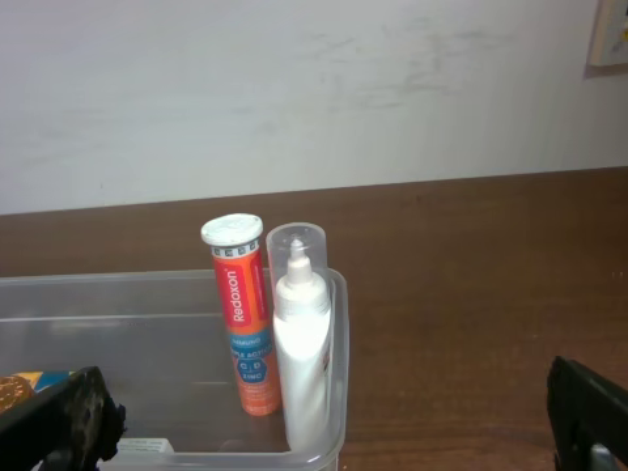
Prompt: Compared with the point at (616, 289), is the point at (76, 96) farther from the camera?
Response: yes

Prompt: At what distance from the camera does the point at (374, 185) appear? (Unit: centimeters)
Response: 62.4 cm or so.

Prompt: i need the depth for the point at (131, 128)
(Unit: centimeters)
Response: Its depth is about 59.3 cm.

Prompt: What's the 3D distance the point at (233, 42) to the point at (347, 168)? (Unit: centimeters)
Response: Best guess: 22.3 cm.

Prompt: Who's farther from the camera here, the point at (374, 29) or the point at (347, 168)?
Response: That's the point at (347, 168).

